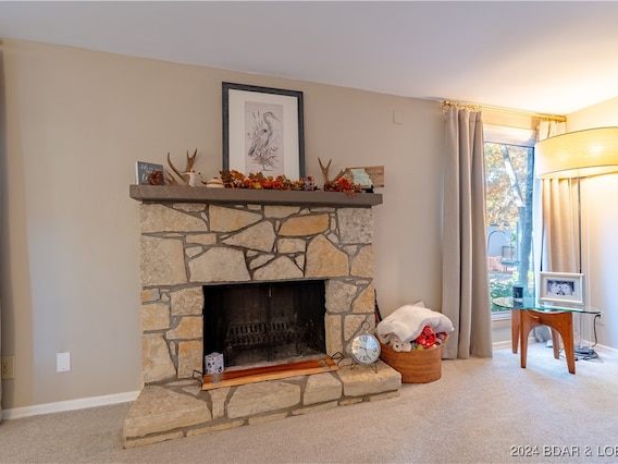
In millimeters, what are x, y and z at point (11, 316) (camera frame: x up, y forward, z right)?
(-513, 1965, -1807)

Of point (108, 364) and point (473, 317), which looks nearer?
point (108, 364)

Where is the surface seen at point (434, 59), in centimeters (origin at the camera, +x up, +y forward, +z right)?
(118, 214, 87)

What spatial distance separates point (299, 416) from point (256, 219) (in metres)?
1.25

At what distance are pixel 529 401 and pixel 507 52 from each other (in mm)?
2288

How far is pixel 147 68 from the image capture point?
2177 millimetres

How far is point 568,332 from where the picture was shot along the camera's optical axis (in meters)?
2.35

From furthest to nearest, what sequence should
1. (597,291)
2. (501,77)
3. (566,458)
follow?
(597,291) → (501,77) → (566,458)

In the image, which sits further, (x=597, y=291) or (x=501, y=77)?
(x=597, y=291)

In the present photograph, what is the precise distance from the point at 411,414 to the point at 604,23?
100 inches

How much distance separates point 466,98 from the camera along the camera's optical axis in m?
2.75

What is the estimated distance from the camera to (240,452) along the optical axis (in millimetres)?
1592

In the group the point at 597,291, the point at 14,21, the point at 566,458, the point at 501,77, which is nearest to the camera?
the point at 566,458

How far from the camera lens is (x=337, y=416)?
1879 millimetres

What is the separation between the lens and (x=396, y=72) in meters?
2.32

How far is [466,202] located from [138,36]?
2688 millimetres

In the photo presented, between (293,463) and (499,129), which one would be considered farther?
(499,129)

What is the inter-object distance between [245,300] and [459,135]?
230 cm

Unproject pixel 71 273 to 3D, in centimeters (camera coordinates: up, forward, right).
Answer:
(-27, 205, -152)

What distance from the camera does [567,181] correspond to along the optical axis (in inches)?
119

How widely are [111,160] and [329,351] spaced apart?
198 cm

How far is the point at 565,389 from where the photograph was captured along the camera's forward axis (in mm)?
2139

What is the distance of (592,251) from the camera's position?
297cm
